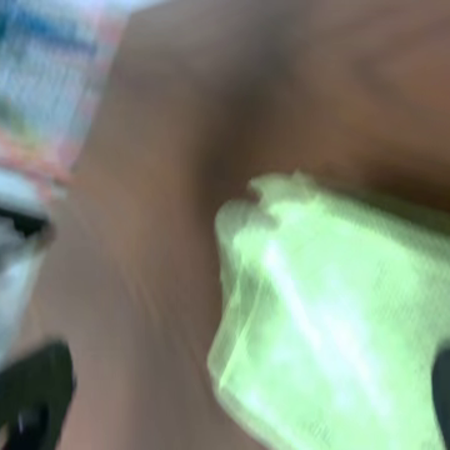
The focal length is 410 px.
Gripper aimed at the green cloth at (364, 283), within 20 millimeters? nope
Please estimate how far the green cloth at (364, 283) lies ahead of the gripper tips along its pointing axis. 7 centimeters
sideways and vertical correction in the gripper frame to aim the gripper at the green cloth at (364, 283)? right 5 centimeters, down 2 centimeters
